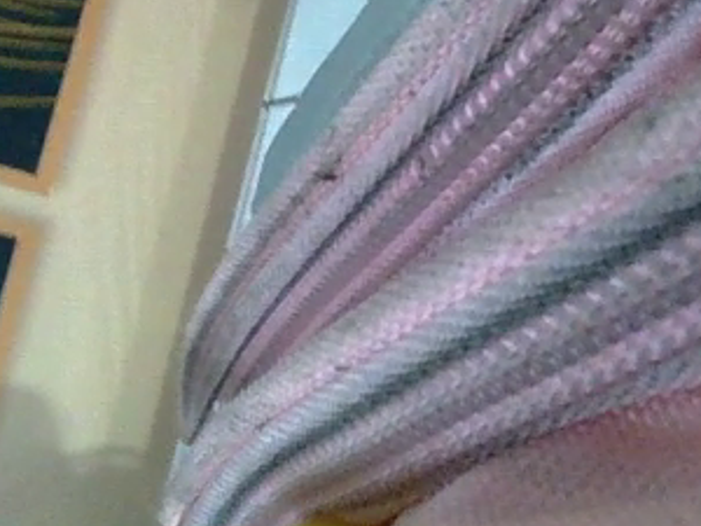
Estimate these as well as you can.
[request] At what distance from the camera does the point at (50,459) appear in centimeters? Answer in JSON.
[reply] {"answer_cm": 62.8}
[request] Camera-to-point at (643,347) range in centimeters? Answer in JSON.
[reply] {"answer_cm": 7.0}
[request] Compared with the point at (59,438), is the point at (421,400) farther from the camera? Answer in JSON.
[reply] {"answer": false}
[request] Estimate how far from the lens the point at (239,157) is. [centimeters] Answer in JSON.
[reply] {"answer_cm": 64.8}
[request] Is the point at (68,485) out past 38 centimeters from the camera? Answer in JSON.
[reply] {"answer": true}
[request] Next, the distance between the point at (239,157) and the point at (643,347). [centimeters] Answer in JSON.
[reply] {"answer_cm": 59.2}
